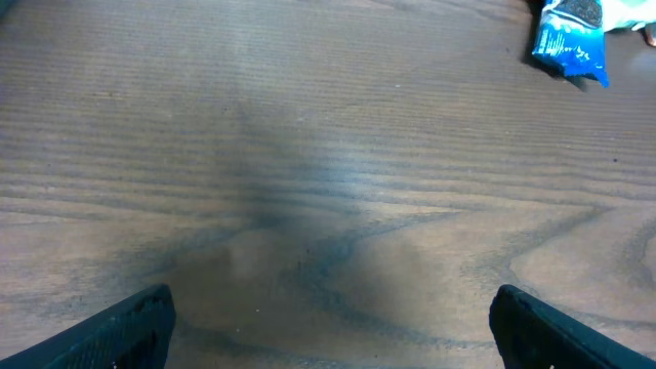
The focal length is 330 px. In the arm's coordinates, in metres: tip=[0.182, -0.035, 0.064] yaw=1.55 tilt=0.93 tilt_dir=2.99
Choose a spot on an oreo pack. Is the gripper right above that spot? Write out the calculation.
Oreo pack: at (570, 46)
Going straight down, the gripper lands at: (300, 323)
Gap right in the picture ≈ 0.205 m
Gap up in the picture ≈ 0.208 m
Picture right, in the arm's axes = (cos(yaw), sin(yaw)) = (cos(1.55), sin(1.55)) = (0.021, 1.000)
Picture up, in the arm's axes = (-sin(yaw), cos(yaw)) = (-1.000, 0.021)
Move = gap right × picture right + gap up × picture up = 0.205 × (0.021, 1.000) + 0.208 × (-1.000, 0.021) = (-0.204, 0.209) m
Goal = tip + move = (0.182, -0.035) + (-0.204, 0.209) = (-0.022, 0.174) m
Distance to move = √((-0.204)² + 0.209²) = 0.292 m
Lined up (within 0.02 m)? 0.292 ≥ 0.02, so no
